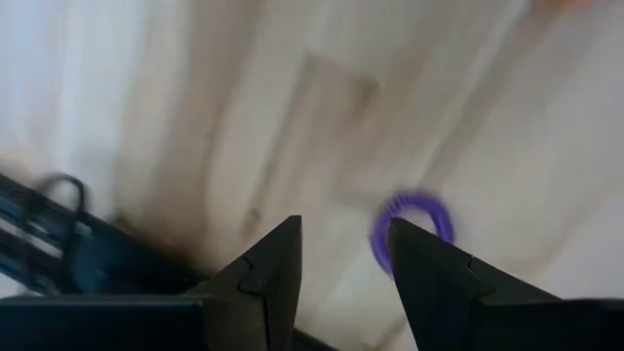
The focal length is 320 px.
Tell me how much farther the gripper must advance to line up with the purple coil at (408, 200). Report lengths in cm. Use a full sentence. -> The forward distance from the fingertips along the gripper's axis to the purple coil at (408, 200) is 7.4 centimeters.
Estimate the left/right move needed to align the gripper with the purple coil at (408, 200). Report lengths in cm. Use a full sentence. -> The sideways correction needed to align the end effector with the purple coil at (408, 200) is 4.5 centimeters right.
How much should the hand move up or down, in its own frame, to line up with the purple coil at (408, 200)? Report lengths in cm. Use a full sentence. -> The gripper's vertical error to the purple coil at (408, 200), expressed in its own frame, is 2.1 centimeters down.
